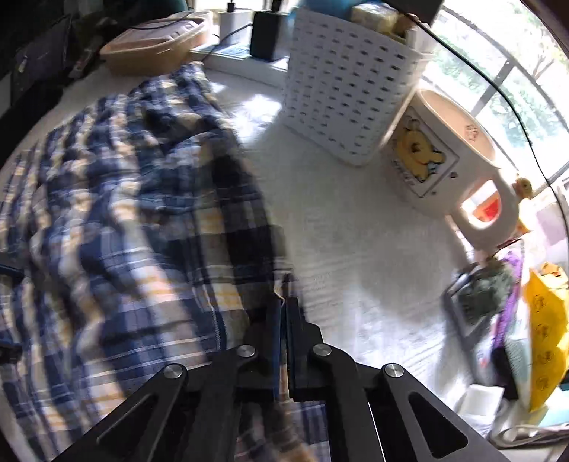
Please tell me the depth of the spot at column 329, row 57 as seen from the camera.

~12.2 centimetres.

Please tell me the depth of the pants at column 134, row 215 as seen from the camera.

~11.5 centimetres.

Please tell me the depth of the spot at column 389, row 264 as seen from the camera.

~14.5 centimetres.

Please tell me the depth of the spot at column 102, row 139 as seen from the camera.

~13.8 centimetres.

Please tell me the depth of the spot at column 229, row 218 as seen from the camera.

~12.3 centimetres.

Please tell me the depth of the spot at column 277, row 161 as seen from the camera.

~17.4 centimetres.

